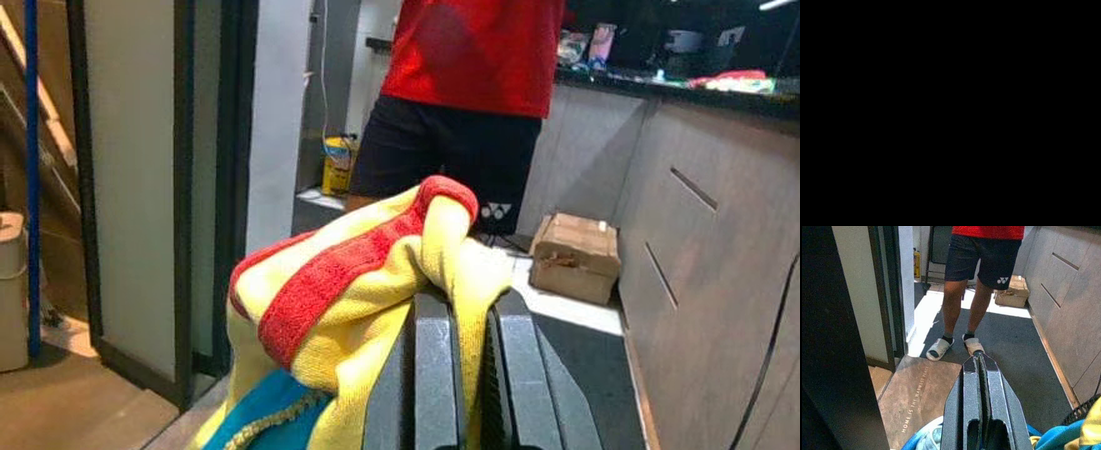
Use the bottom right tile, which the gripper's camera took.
[request] Give the depth of the dark-framed doorway at pixel (888, 295) relative to the camera. (Unit: centimetres) Tell me briefly.
[reply] It's about 90.8 cm away.
[request] How far is the person at pixel (982, 281) from me, looking through this camera? (Unit: centimetres) Tell me briefly.
[reply] It's roughly 101.8 cm from the lens.
[request] depth from camera for the surface at (951, 256)
(Unit: centimetres) Tell me briefly.
[reply] It's 90.5 cm away.
[request] In the actual world, the surface at (1062, 371) is how far from the dark-framed doorway at pixel (888, 295)? (Unit: centimetres) Tell me briefly.
[reply] About 102.7 cm, straight-line.
[request] Please report the distance between the lens and the surface at (1004, 285). (Unit: centimetres) Tell me briefly.
[reply] 100.9 cm, roughly.
[request] depth from camera for the surface at (840, 290)
(Unit: centimetres) Tell me briefly.
[reply] The camera is 18.6 cm from the surface at (840, 290).
[request] How far back from the lens is the surface at (1081, 308)? (Unit: centimetres) Tell me briefly.
[reply] Roughly 99.0 cm from the viewpoint.
